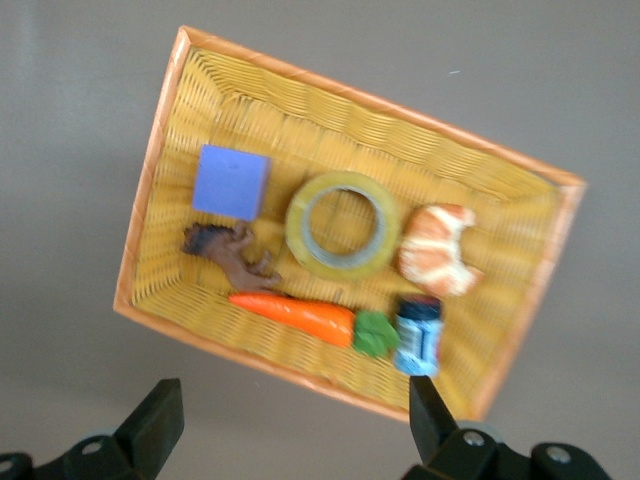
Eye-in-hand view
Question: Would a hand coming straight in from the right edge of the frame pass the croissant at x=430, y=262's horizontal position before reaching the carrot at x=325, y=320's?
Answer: Yes

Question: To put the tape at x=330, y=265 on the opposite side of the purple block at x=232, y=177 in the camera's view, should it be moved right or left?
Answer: Left

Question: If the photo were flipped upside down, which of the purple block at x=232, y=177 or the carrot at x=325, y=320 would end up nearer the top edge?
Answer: The carrot

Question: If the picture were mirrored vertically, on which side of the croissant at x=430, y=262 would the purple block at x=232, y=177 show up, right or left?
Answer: Left

